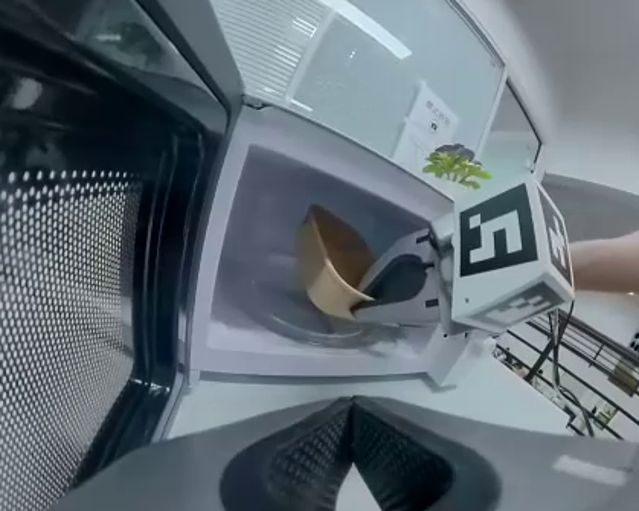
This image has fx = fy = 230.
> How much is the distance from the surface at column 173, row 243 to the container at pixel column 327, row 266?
5.5 inches
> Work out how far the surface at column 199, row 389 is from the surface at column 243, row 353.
2.4 inches
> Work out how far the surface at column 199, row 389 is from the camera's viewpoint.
7.8 inches
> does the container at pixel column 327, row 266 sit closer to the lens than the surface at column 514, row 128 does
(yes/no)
yes
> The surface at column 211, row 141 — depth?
4.4 inches
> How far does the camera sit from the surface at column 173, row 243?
4.7 inches
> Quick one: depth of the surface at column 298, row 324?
10.9 inches
